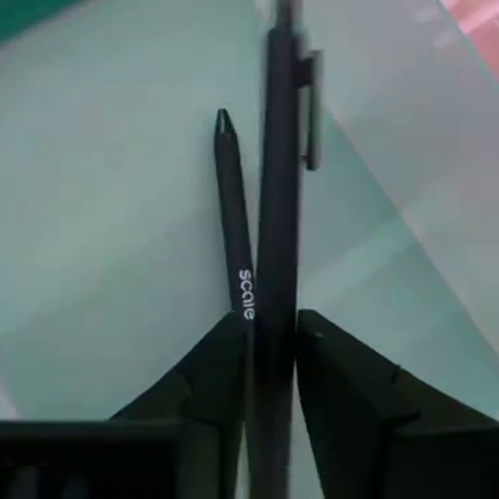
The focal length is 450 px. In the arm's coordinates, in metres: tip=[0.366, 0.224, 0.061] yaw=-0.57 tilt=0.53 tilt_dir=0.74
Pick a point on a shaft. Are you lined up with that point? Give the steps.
Shaft: at (273, 300)
Going straight down, the gripper lands at: (222, 330)
Gap right in the picture: about 0.000 m
Gap up in the picture: about 0.007 m
Picture right, in the arm's axes = (cos(yaw), sin(yaw)) = (cos(-0.57), sin(-0.57)) = (0.842, -0.540)
Picture up, in the arm's axes = (-sin(yaw), cos(yaw)) = (0.540, 0.842)
Move = gap right * picture right + gap up * picture up = 0.000 * (0.842, -0.540) + 0.007 * (0.540, 0.842) = (0.004, 0.006) m
New position = tip + move = (0.366, 0.224) + (0.004, 0.006) = (0.370, 0.230) m
Distance to move = sqrt(0.004^2 + 0.006^2) = 0.007 m
Lined up (within 0.02 m)? 0.007 < 0.02, so yes
